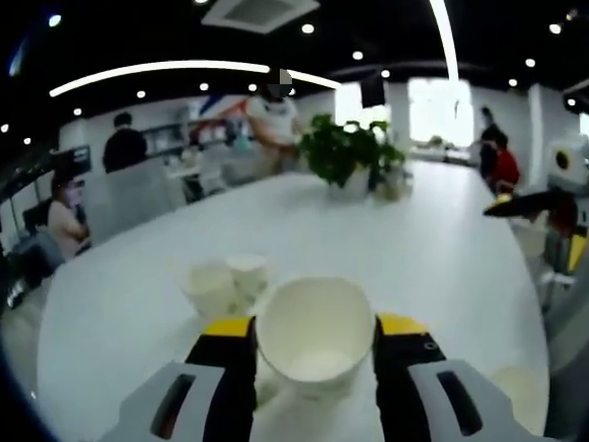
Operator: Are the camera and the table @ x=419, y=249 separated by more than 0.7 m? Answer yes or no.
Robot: no
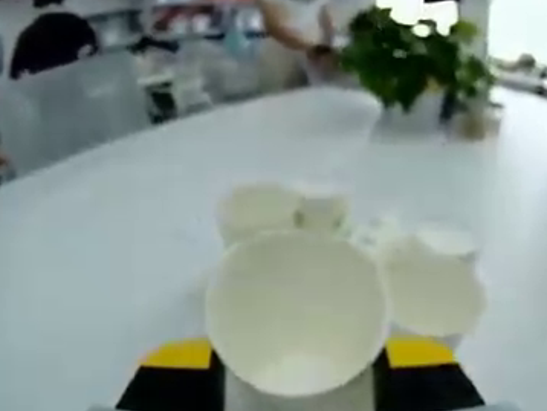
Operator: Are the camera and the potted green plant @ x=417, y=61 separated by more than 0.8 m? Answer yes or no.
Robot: no
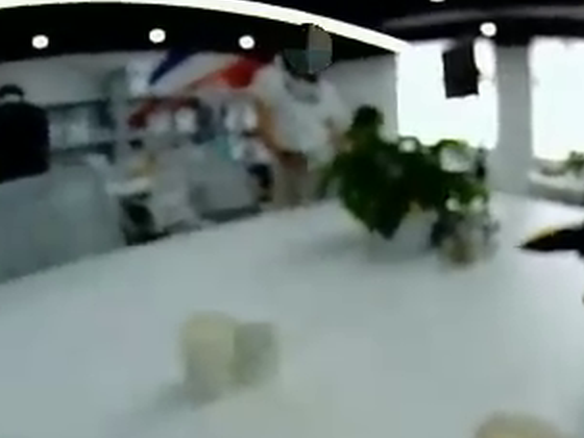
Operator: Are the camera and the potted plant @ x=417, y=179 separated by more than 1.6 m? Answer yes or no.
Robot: no
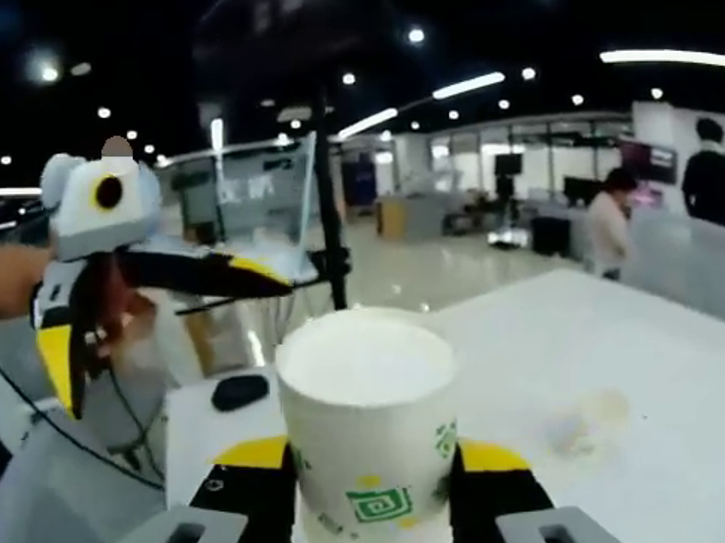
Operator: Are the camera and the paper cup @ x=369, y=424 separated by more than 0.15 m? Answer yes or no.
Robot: no
